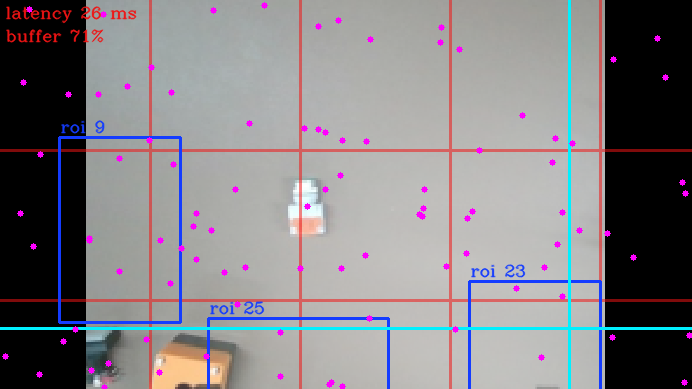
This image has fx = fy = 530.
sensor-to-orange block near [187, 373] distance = 57.8 cm
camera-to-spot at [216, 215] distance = 62.5 cm
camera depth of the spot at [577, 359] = 62.4 cm
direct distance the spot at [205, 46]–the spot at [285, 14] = 9.5 cm
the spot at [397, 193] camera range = 61.4 cm
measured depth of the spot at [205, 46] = 60.8 cm
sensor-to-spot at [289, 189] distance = 61.9 cm
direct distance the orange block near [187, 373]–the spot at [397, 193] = 30.0 cm
